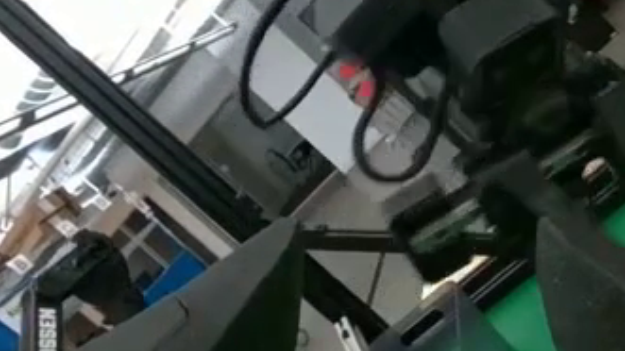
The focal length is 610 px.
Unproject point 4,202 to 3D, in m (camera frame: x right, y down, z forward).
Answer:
(-2.086, 0.180, 4.346)

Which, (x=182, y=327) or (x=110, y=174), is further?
(x=110, y=174)

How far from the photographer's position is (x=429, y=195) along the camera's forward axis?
0.952 feet

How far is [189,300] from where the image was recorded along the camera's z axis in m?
0.075

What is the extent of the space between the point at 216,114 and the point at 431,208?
483.0cm

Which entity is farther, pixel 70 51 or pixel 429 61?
pixel 70 51

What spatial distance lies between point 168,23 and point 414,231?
4.934m

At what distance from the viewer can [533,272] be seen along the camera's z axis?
0.631 metres

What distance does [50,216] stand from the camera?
365.0 centimetres

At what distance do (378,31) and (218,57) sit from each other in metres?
4.911

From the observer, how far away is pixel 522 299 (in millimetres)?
619

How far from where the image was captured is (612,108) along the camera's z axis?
272 mm

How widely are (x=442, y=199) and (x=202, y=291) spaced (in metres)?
0.229

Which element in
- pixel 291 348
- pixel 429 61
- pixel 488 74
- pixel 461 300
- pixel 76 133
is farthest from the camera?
pixel 76 133

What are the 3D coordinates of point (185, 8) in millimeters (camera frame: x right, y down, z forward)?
(-1008, -1346, 4945)

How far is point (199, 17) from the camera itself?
4.940 m

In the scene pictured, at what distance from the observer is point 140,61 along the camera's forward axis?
4829mm

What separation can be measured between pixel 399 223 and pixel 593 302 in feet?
0.698

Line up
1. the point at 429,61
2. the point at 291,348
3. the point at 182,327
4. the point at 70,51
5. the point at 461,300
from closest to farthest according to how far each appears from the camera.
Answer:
the point at 182,327 → the point at 291,348 → the point at 429,61 → the point at 461,300 → the point at 70,51

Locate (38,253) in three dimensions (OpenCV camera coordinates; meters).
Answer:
(-1.530, 0.435, 3.591)

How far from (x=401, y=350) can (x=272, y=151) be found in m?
4.453

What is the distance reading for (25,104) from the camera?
4151 mm

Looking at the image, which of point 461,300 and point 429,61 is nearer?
point 429,61
